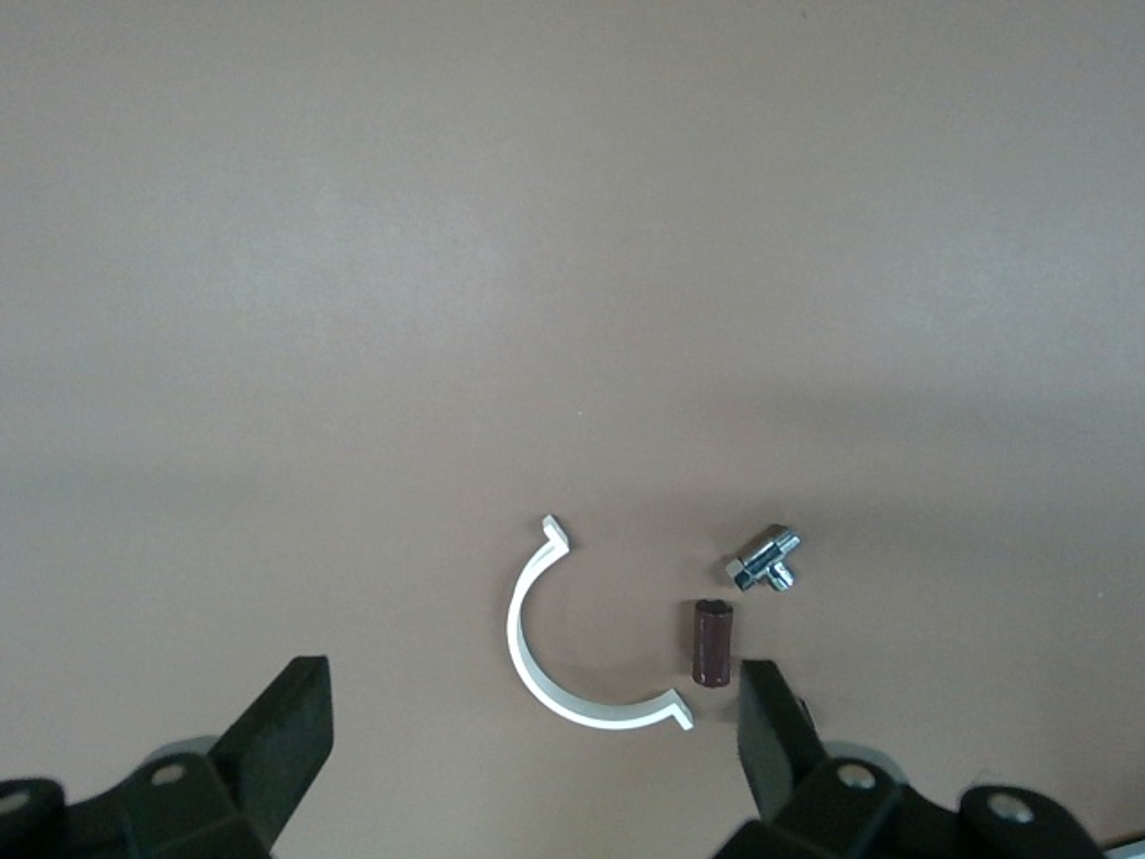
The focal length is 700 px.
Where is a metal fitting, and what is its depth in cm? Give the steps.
Location: (761, 562)
Opposite edges: (746, 589), (798, 537)
Size in the image = sqrt((798 - 746)**2 + (589 - 537)**2) = 74 px
True size ~ 5.5 cm
Distance from the camera = focal length * true size / size in the image = 700 * 5.5 / 74 = 52.0 cm
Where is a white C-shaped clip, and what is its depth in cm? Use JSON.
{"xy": [610, 716], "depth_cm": 55.2}
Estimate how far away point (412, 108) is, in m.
0.50
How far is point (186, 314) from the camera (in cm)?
52.8
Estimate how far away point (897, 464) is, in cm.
52.5
